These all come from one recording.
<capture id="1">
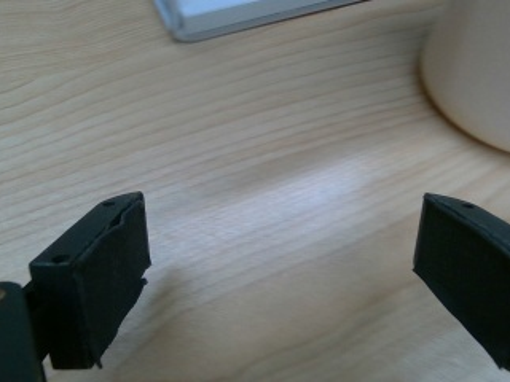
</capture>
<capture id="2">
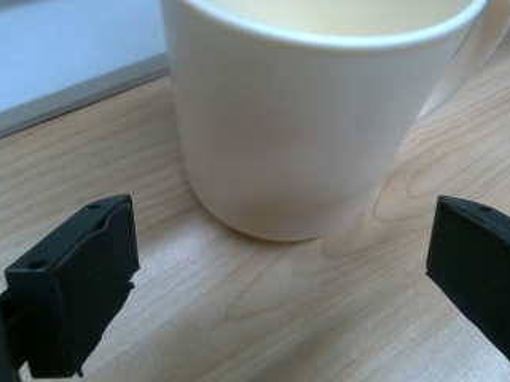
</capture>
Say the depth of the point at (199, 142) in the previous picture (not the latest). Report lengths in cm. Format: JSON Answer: {"estimate_cm": 13.8}
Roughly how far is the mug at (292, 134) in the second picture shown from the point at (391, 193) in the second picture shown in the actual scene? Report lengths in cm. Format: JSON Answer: {"estimate_cm": 8.9}
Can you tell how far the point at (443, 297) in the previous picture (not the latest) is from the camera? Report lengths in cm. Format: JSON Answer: {"estimate_cm": 8.1}
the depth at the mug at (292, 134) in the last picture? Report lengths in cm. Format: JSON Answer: {"estimate_cm": 8.8}
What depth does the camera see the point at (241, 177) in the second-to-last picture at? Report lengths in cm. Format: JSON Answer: {"estimate_cm": 13.1}
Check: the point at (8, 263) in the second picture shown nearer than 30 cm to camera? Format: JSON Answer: {"estimate": true}
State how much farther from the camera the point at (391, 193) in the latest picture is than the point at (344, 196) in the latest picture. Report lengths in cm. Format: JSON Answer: {"estimate_cm": 3.8}
